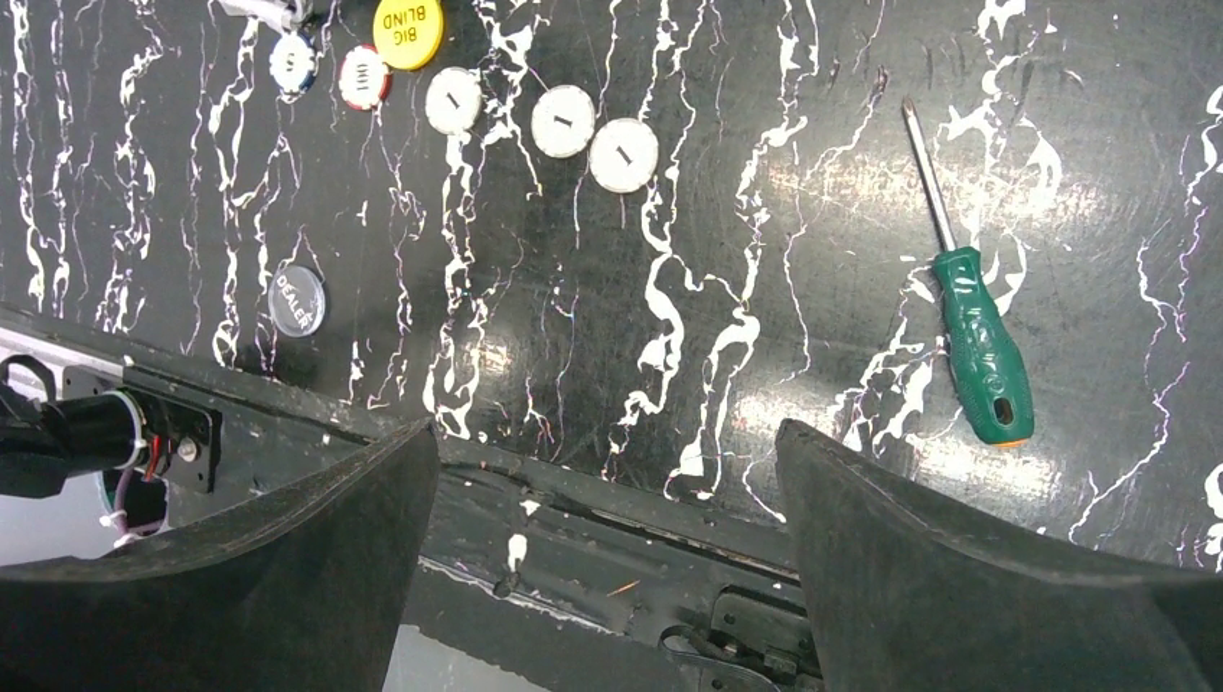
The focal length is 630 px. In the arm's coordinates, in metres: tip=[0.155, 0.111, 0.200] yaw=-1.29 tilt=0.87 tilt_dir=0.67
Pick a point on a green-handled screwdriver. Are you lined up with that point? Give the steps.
Green-handled screwdriver: at (974, 325)
Spot straight below the gripper: (756, 360)
Gap right in the image ≈ 0.097 m
Gap up in the image ≈ 0.021 m
Image right, in the arm's axes = (cos(yaw), sin(yaw)) = (cos(-1.29), sin(-1.29)) = (0.277, -0.961)
Image up, in the arm's axes = (-sin(yaw), cos(yaw)) = (0.961, 0.277)
Move = gap right · image right + gap up · image up = 0.097 · (0.277, -0.961) + 0.021 · (0.961, 0.277) = (0.047, -0.087) m
New position = tip + move = (0.155, 0.111) + (0.047, -0.087) = (0.202, 0.024) m
Distance to move = √(0.047² + (-0.087)²) = 0.099 m
Lined up (within 0.02 m)? 0.099 ≥ 0.02, so no
